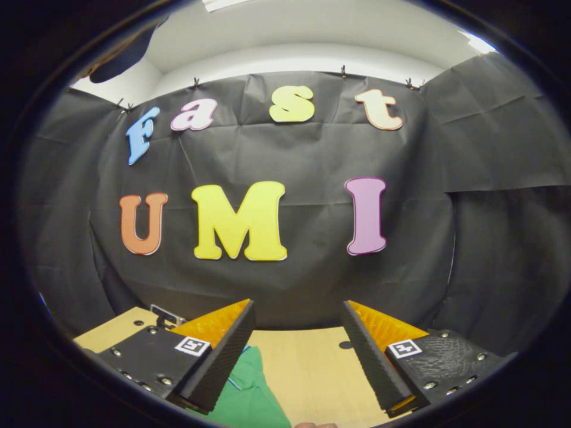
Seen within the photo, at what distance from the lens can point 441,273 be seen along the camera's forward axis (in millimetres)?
581

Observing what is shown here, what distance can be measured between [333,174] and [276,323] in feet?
2.215

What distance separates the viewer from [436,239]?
0.600 meters

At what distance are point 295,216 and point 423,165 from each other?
602 millimetres

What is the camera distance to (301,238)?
64.6 centimetres

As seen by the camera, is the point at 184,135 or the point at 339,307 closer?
the point at 339,307

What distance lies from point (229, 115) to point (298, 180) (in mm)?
485

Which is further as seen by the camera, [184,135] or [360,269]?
[184,135]

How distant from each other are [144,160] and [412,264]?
1312 millimetres

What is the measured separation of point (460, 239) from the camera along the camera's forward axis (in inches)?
21.73

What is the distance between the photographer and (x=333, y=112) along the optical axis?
0.709 meters

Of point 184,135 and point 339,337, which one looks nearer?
point 339,337

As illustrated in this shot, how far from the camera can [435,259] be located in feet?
1.939

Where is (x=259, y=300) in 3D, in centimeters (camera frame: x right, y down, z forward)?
(-10.1, 35.3, 62.4)

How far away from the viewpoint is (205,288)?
631 millimetres

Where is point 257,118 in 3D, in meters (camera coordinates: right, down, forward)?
(-0.126, -0.462, 0.719)

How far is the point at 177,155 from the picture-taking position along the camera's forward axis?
703 millimetres
